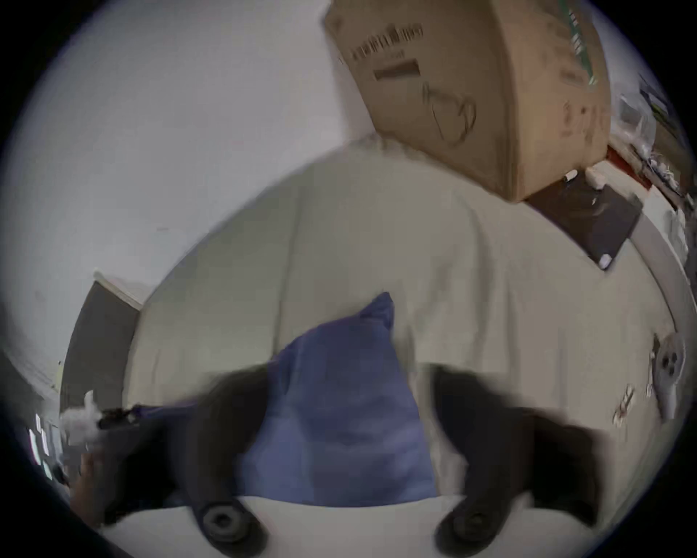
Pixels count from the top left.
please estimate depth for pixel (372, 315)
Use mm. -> 218
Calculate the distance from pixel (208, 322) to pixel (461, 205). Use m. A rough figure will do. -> 0.49
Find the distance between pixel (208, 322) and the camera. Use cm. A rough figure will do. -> 34
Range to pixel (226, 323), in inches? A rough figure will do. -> 12
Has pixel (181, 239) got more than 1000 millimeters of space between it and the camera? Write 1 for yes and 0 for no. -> 0
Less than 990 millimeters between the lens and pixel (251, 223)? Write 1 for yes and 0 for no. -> 1
